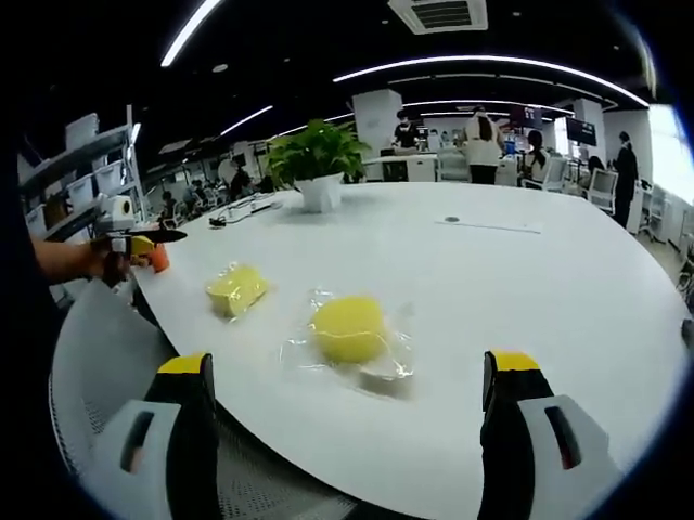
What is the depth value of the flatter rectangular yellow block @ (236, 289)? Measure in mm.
332 millimetres
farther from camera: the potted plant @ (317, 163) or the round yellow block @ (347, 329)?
the potted plant
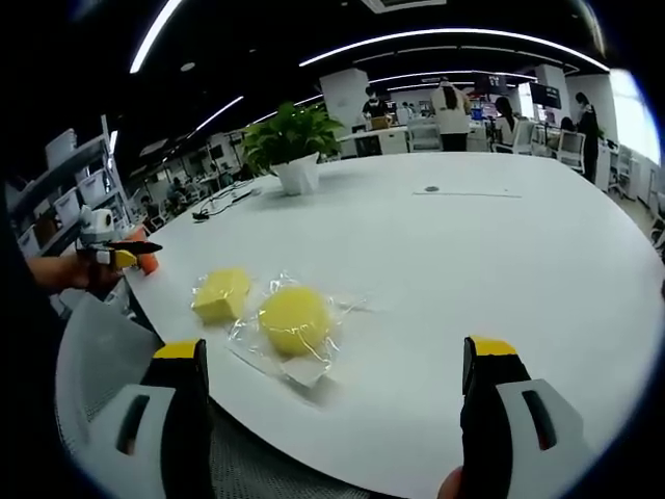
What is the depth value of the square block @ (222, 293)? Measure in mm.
294 millimetres
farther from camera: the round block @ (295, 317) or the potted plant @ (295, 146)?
the potted plant
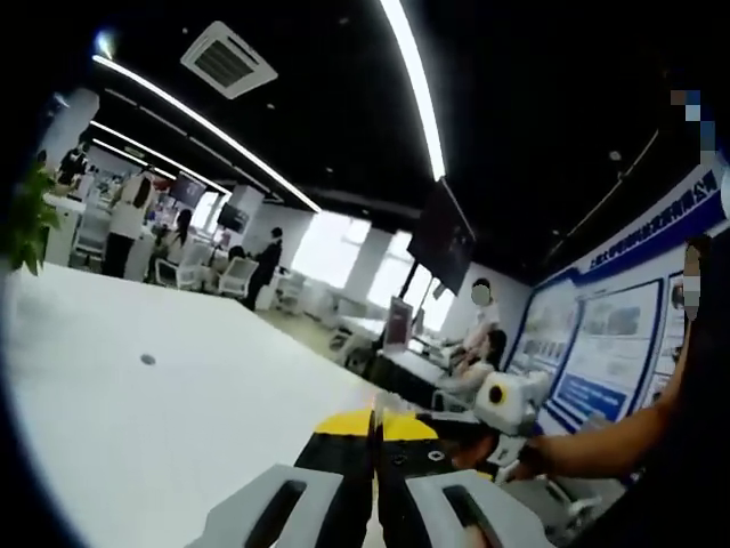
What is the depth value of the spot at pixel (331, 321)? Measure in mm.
4784 millimetres
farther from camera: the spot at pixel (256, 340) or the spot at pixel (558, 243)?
the spot at pixel (558, 243)
